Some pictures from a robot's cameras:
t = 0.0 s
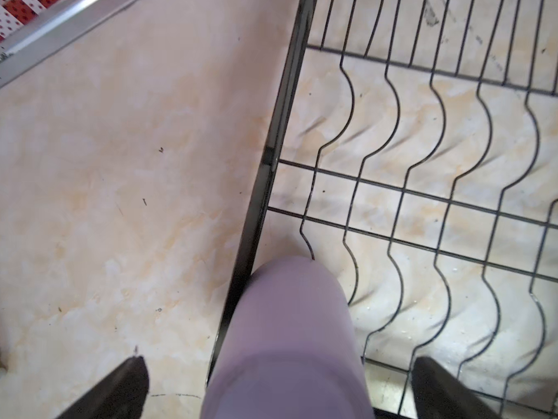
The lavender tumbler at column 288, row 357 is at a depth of 9.2 cm.
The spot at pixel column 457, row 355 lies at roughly 22.7 cm from the camera.
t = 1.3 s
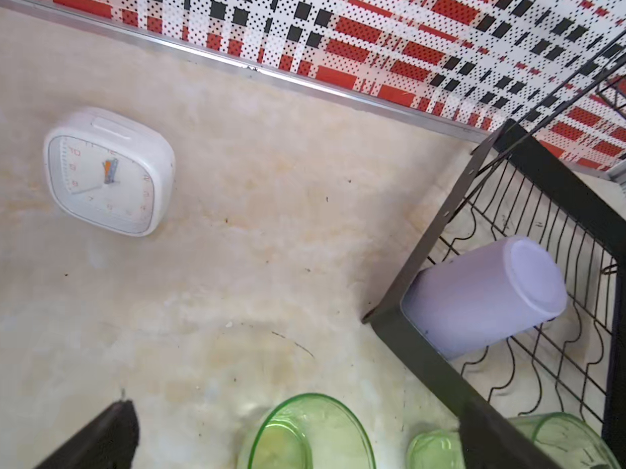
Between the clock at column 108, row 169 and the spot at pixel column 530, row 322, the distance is 33.8 cm.
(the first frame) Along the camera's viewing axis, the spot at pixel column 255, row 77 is 25.5 cm out.
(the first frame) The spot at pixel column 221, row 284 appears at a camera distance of 25.2 cm.
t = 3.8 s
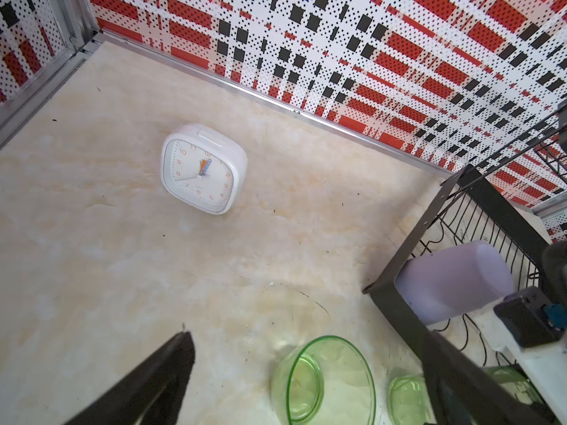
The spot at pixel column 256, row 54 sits 45.8 cm from the camera.
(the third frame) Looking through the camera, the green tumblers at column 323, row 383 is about 27.2 cm away.
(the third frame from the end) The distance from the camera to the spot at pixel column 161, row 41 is 26.5 cm.
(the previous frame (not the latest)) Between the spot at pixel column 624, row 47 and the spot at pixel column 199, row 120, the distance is 64.3 cm.
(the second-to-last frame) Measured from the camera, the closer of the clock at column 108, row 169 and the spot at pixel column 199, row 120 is the clock at column 108, row 169.
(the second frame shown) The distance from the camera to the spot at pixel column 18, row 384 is 23.7 cm.
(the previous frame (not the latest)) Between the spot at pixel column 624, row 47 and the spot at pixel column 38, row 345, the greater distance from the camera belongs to the spot at pixel column 624, row 47.
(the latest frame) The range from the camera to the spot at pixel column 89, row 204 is 29.7 cm.
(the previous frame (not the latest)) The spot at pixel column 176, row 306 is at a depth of 30.1 cm.
